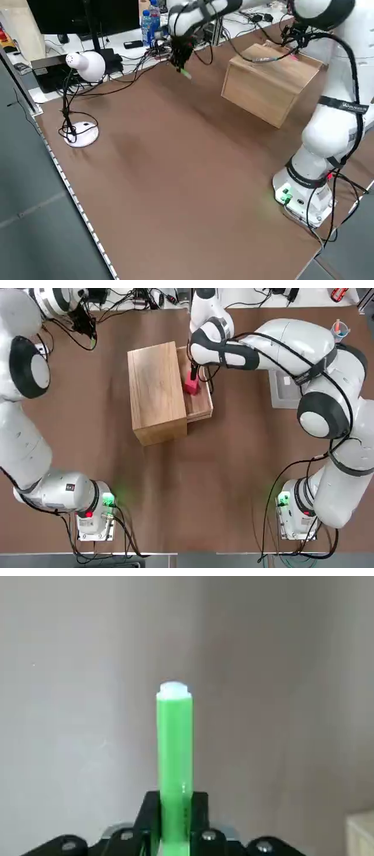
Relative to the camera, the green stick near (174,748) sits at a depth of 15 cm.
Comparing pixel (145,832) and pixel (144,584), the more distant object is pixel (144,584).
Pixel (149,729) has a depth from the camera of 34 cm.
The camera's distance to pixel (232,817) comes out to 36 cm.
Pixel (225,777) appears at a camera distance of 36 cm.
In the real scene, the green stick near (174,748) and pixel (2,701) are separated by 25 cm, point to point.
Judging by eye, pixel (116,740) is 34 cm from the camera.
The depth at pixel (2,701) is 33 cm.
